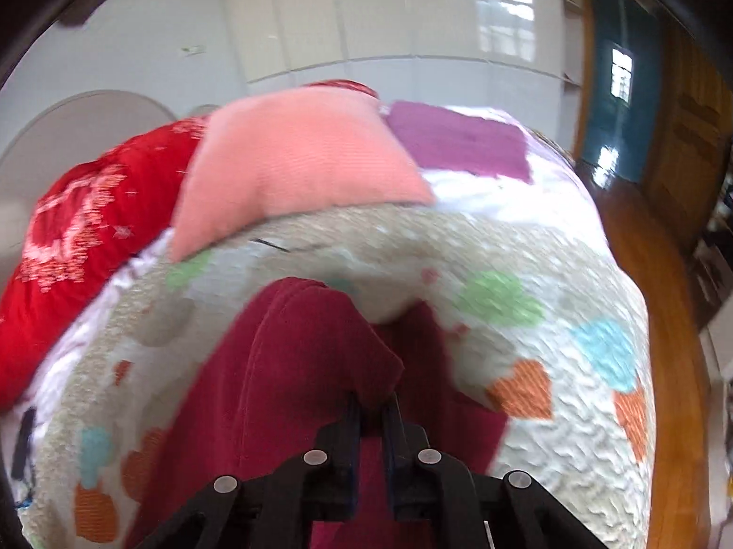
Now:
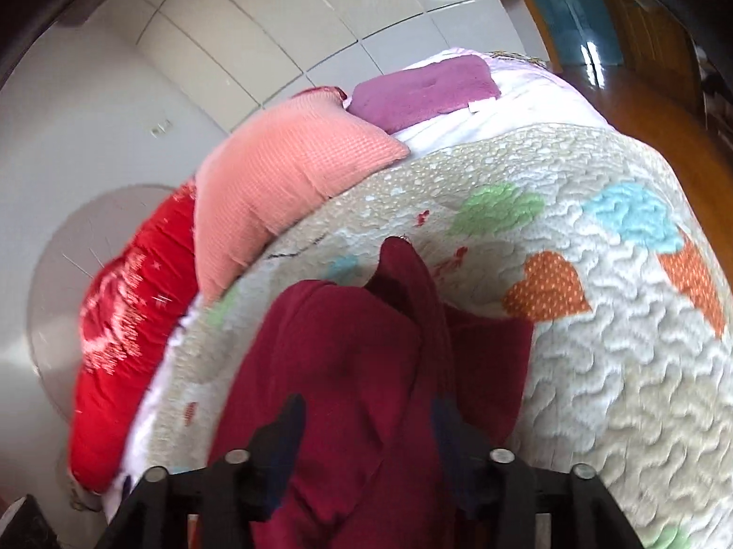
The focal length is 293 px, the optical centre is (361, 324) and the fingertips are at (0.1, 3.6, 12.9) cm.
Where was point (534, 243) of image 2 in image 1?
[525, 348]
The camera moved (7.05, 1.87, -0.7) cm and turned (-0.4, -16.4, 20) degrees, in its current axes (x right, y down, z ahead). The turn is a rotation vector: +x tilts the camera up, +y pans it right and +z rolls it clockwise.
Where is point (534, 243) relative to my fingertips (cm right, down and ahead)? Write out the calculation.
Match in image 1: (525, 348)
Lens distortion: noticeable, but triangulation still works here
Corrected for the turn = (525, 348) rotated by (0.4, 16.4, -20) degrees = (656, 263)
Shift in x = 656 − 534 = 122 px
Pixels from centre = 656 − 361 = 295 px
Depth = (focal length × move right − pixels from centre × move ahead) ÷ shift = (293 × 7.05 − 295 × (-0.7)) ÷ 122 = (2065.65 − (-206.5)) ÷ 122 = 2272.15 ÷ 122 = 18.6 cm
Right of the camera ≈ 13.0 cm
Down from the camera ≈ -6.1 cm
Offset = (right, down, depth) − fingertips = (13.0, -6.1, 18.6) − (0.1, 3.6, 12.9) = (12.9, -9.7, 5.7) cm
Between the fingers? no
